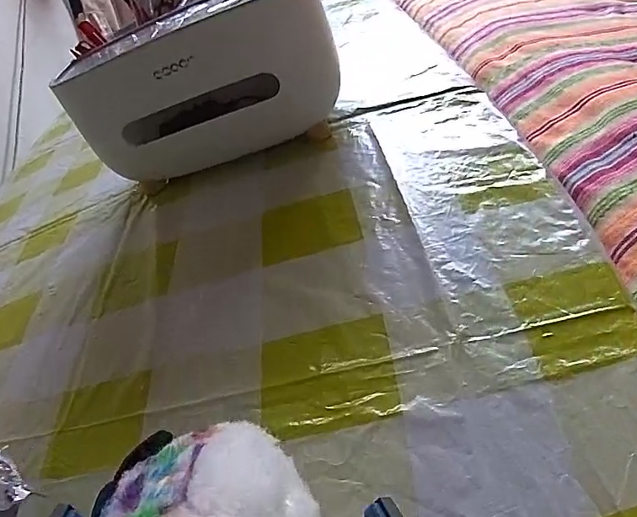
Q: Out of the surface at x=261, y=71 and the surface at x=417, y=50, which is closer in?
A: the surface at x=261, y=71
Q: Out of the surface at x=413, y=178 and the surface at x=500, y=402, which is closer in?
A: the surface at x=500, y=402
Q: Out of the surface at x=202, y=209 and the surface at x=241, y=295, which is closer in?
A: the surface at x=241, y=295
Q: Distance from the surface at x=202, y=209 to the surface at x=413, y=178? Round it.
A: ~6 inches
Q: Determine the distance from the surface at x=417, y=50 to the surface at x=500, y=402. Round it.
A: ~16 inches
